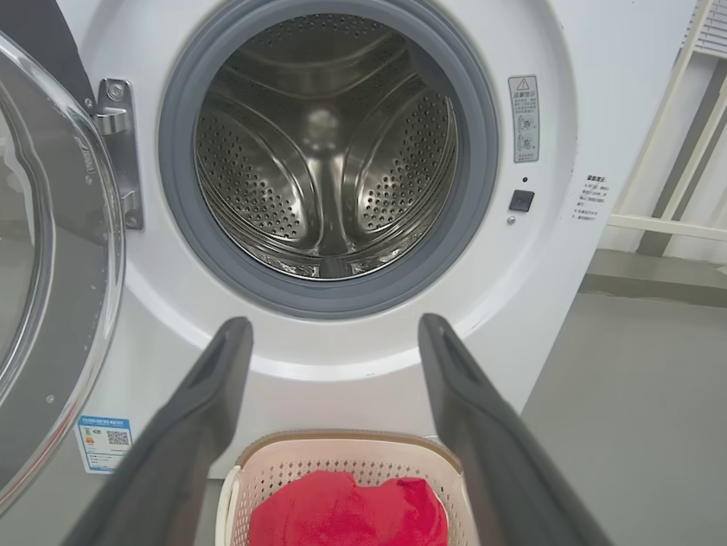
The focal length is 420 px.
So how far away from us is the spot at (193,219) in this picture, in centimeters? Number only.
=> 42.4
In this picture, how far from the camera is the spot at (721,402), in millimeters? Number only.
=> 1094
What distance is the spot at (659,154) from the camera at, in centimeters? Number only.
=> 138.9
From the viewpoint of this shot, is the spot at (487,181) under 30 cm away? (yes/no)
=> no
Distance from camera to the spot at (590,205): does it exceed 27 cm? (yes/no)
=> yes
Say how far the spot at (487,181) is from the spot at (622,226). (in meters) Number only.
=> 1.261
